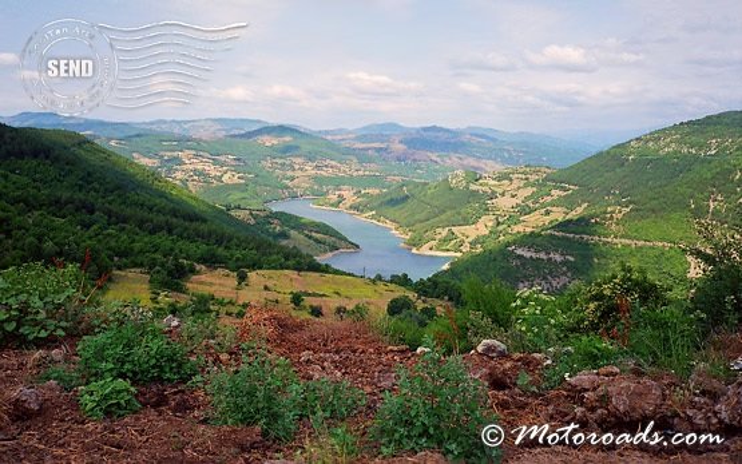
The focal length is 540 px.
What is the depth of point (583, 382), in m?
4.555
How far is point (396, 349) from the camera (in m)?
6.480
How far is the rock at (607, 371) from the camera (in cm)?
477.7
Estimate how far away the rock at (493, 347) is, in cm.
607.8
